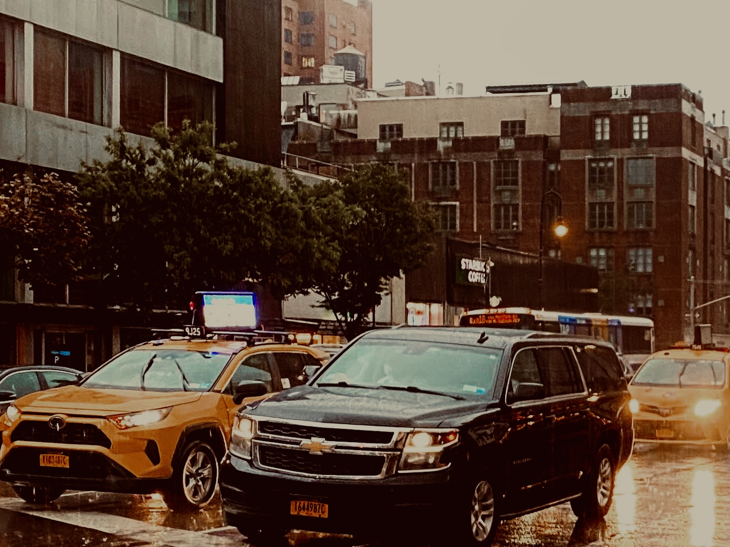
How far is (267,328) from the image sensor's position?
147 ft

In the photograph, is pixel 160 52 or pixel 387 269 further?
pixel 387 269

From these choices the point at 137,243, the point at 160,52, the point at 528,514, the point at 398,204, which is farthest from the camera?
the point at 398,204

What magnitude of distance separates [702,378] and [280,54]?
26277 millimetres

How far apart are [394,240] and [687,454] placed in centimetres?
2607

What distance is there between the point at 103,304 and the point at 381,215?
1600 centimetres

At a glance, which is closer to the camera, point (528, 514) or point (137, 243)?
point (528, 514)

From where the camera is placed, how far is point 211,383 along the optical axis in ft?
48.5

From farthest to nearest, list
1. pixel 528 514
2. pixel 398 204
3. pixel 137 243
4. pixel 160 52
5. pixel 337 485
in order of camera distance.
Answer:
1. pixel 398 204
2. pixel 160 52
3. pixel 137 243
4. pixel 528 514
5. pixel 337 485

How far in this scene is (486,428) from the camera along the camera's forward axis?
36.9 ft

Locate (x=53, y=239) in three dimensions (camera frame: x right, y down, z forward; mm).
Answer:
(-5947, -647, 27149)

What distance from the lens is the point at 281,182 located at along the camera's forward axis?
4695cm

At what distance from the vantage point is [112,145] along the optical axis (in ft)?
105

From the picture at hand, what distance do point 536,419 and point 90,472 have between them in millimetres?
4256

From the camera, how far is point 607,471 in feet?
45.8

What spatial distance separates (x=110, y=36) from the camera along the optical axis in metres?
38.6

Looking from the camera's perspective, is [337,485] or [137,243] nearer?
[337,485]

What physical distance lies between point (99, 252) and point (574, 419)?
19599 mm

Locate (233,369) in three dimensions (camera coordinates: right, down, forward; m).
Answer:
(-1.39, 1.02, 15.07)

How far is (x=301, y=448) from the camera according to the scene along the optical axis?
10758 mm

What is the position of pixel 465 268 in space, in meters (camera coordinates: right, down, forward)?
(4.61, -0.24, 65.19)

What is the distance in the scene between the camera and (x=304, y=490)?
418 inches

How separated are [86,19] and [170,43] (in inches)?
158
